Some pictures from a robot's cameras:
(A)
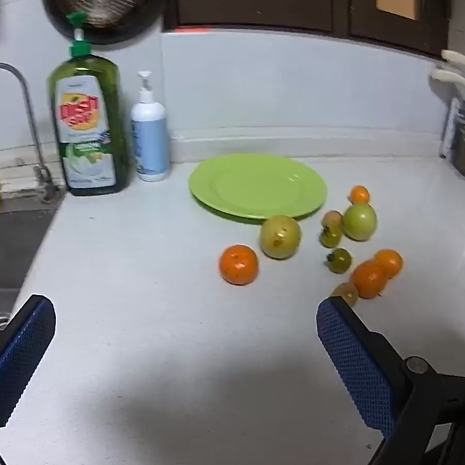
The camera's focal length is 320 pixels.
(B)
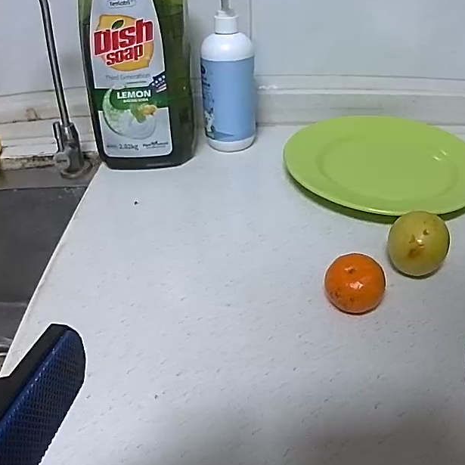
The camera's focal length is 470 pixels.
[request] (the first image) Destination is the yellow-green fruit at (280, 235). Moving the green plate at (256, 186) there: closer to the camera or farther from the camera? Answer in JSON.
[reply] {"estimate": "closer"}
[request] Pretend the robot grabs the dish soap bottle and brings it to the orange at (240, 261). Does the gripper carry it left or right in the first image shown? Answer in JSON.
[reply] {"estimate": "right"}
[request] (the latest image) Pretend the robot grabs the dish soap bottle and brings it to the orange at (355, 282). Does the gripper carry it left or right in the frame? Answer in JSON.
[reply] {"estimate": "right"}
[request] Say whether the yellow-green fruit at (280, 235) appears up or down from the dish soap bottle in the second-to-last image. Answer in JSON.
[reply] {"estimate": "down"}
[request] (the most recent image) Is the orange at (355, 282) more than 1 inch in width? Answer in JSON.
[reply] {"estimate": true}
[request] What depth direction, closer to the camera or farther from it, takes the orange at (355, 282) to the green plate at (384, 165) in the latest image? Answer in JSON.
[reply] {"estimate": "farther"}
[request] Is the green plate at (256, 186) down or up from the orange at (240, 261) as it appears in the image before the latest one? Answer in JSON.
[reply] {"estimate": "up"}
